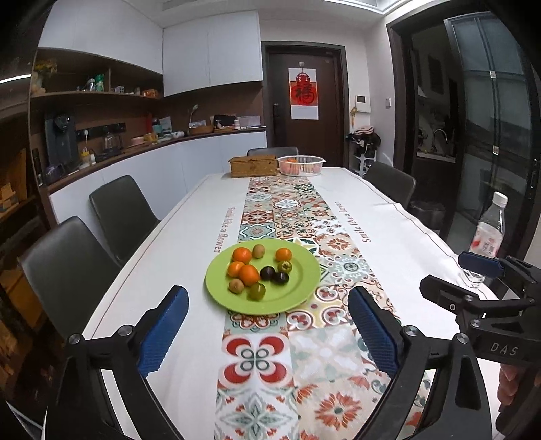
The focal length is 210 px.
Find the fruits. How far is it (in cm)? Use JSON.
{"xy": [248, 274], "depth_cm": 36.3}
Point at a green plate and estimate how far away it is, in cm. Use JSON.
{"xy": [297, 294], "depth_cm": 34.0}
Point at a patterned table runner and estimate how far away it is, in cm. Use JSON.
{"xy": [287, 216], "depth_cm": 64.9}
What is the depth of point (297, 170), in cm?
104.3
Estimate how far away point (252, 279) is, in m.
0.362
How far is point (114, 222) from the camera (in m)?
0.833
